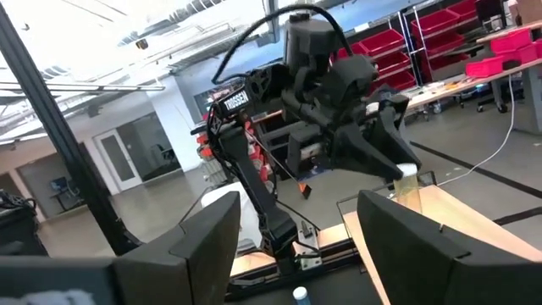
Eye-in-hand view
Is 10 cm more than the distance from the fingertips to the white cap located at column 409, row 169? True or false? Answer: false
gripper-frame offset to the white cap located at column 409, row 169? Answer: right by 13.5 cm, down by 6.1 cm, forward by 17.1 cm
